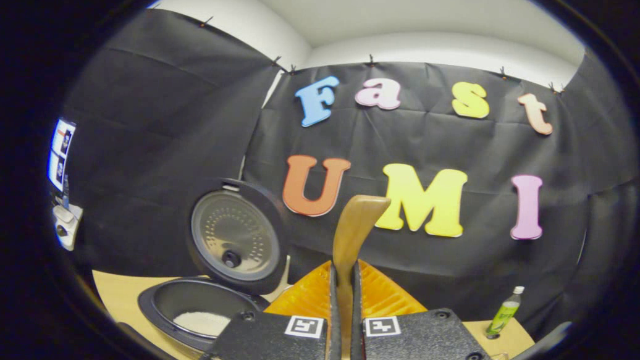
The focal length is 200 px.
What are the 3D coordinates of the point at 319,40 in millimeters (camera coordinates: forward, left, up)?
(2057, 82, 2133)

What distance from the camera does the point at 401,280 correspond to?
629mm

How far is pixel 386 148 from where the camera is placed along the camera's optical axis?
83.9 centimetres

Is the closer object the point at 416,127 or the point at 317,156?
the point at 416,127

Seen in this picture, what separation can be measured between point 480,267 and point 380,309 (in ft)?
2.568

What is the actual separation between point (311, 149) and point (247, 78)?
2.325 ft

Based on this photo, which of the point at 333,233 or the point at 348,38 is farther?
the point at 348,38

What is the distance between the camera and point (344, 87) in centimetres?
102.6

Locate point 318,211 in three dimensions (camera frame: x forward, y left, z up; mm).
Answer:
(867, 8, -157)

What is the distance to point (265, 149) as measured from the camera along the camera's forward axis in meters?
1.075

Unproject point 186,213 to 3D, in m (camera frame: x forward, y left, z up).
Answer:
(0.356, 0.293, -0.079)

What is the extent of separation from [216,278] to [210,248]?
0.259ft

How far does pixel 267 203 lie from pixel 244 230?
0.088m

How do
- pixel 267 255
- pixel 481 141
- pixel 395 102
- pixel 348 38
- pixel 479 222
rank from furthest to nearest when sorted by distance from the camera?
pixel 348 38, pixel 395 102, pixel 481 141, pixel 479 222, pixel 267 255

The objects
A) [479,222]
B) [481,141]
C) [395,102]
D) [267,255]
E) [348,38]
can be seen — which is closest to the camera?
[267,255]

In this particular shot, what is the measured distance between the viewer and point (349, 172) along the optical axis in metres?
0.871

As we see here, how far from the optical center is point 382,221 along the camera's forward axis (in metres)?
0.747

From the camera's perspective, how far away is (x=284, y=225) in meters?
0.330

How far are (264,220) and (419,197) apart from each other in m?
0.621

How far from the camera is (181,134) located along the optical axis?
824 mm

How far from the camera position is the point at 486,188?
0.591 m

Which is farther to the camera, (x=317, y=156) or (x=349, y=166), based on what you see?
(x=317, y=156)

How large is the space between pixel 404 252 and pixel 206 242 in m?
0.667
